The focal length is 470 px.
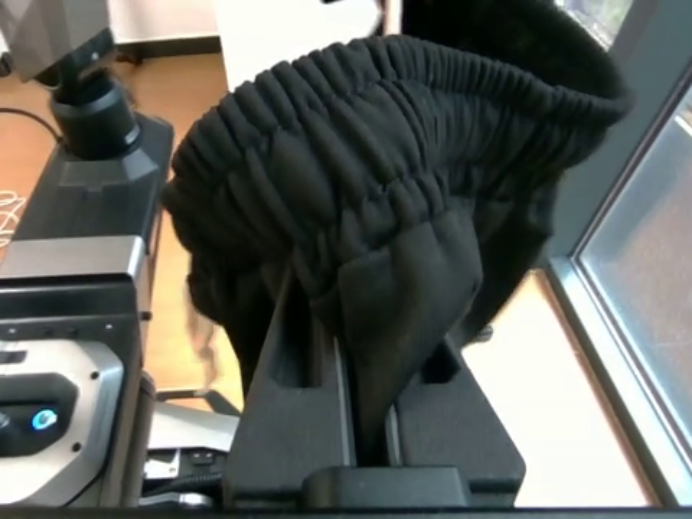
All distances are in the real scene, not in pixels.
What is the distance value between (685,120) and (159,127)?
1.09 m

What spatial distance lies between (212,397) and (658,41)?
122.6 centimetres

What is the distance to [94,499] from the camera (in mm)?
339

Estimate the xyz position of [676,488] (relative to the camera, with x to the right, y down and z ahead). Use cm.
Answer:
(73.6, 51.0, 109.0)

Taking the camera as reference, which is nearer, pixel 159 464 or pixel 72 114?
pixel 72 114

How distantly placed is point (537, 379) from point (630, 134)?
657mm

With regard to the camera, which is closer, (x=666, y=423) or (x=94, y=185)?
(x=94, y=185)

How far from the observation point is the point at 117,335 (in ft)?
1.39

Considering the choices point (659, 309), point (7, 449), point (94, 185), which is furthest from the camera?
point (659, 309)

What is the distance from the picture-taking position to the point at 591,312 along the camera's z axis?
53.93 inches

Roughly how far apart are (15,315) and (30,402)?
0.09 meters

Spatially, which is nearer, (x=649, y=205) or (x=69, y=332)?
(x=69, y=332)

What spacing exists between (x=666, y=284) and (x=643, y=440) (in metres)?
0.38

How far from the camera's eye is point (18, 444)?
1.146 feet

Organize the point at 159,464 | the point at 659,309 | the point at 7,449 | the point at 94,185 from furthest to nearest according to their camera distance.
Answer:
1. the point at 659,309
2. the point at 159,464
3. the point at 94,185
4. the point at 7,449

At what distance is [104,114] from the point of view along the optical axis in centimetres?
48.7

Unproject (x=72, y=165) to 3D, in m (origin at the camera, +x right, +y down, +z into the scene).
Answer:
(-0.309, -0.107, 0.506)

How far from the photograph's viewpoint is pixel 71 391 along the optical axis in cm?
37.5

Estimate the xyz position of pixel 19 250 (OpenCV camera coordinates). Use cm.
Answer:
(-32.5, -1.0, 44.0)

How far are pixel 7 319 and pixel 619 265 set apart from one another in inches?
56.20

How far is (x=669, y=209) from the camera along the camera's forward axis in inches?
45.37

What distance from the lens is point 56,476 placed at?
1.088 ft

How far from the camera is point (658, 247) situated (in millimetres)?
1212
